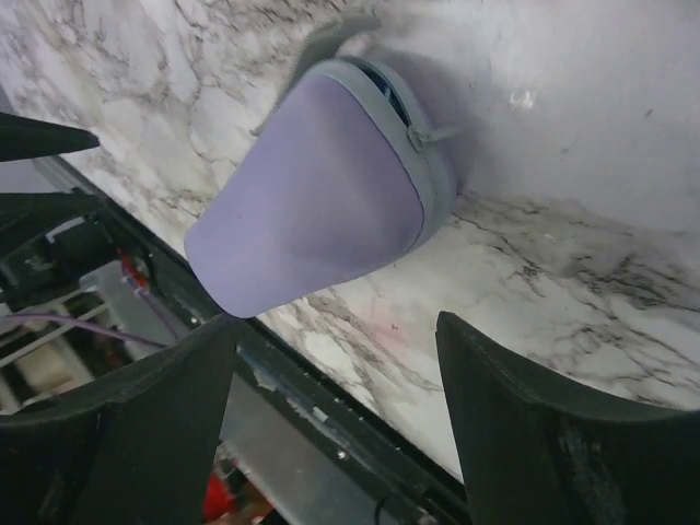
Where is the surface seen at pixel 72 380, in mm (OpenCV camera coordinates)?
(-1665, 685, 2523)

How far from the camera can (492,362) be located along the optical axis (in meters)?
0.096

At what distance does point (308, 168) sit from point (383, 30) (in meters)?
0.060

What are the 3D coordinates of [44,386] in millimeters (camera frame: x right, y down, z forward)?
(-1791, 707, 2461)

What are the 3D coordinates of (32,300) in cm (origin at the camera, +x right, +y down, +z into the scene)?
(-37.2, 4.1, 49.3)

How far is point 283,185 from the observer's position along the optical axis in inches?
5.96

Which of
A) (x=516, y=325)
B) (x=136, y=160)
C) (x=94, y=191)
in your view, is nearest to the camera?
(x=516, y=325)

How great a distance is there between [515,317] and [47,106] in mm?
572

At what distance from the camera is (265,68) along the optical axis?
0.208 meters

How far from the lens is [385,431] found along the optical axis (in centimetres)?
33.3

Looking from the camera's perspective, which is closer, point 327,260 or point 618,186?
point 618,186

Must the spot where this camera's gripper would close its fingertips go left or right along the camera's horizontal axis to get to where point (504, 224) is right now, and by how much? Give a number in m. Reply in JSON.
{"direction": "right", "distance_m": 0.063}

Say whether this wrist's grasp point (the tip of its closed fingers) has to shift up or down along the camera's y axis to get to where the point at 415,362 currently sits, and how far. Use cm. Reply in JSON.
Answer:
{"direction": "down", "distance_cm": 3.7}

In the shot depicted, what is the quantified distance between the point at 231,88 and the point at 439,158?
0.145 metres

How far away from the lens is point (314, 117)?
13.3 centimetres

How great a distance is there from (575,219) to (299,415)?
14.21 inches

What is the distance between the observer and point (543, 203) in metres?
0.147

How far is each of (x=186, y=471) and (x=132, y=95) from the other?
31.3 centimetres

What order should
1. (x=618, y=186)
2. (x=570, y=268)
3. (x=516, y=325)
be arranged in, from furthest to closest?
1. (x=516, y=325)
2. (x=570, y=268)
3. (x=618, y=186)

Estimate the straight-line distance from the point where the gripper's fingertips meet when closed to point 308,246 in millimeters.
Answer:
30

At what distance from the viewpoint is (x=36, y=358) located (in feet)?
8.198

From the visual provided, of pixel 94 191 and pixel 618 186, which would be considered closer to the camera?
pixel 618 186

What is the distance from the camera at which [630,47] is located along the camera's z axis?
10.9 centimetres

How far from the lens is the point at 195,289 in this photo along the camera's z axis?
1.520 ft

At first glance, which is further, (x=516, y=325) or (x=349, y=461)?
(x=349, y=461)

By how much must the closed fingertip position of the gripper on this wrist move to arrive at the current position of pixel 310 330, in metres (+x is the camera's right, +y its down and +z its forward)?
(-0.026, 0.030, 0.175)

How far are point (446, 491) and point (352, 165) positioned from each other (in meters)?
0.273
